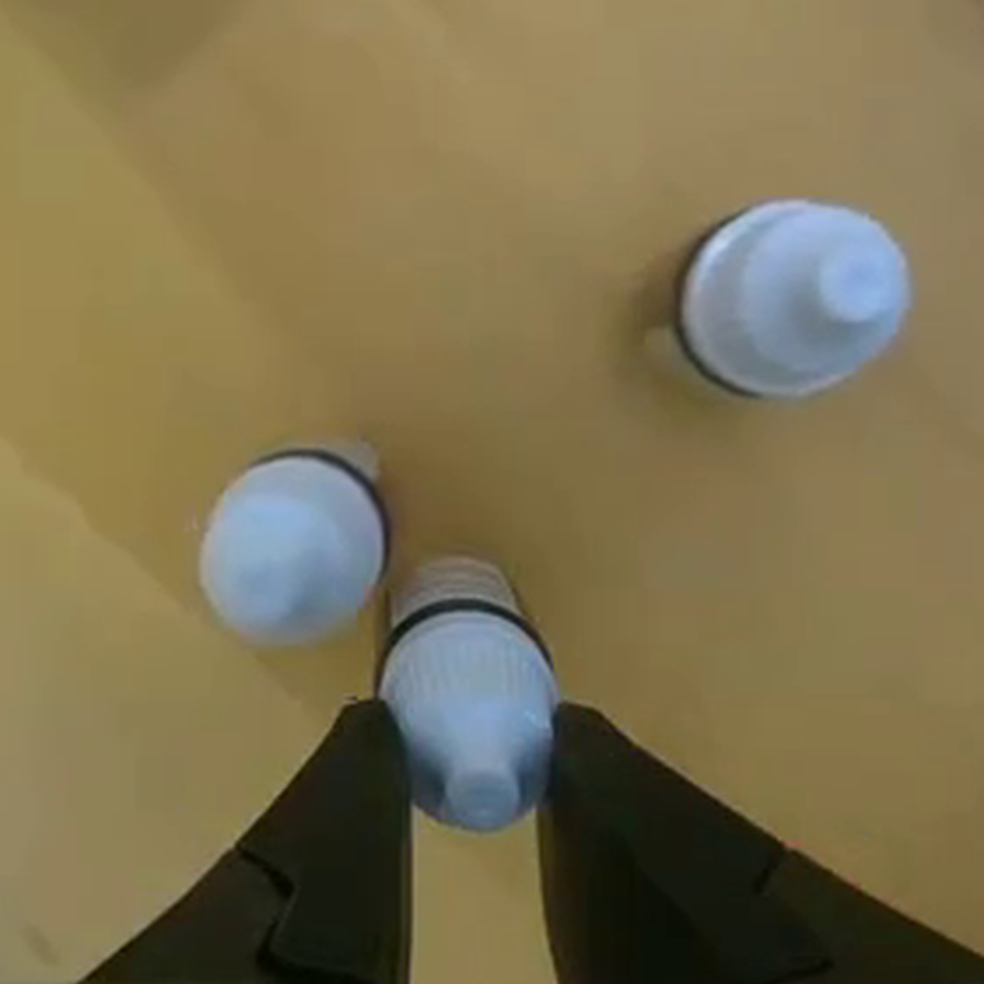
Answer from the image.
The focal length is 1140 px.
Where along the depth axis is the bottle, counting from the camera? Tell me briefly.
Close to 101 mm.
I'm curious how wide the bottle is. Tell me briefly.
About 17 mm across.
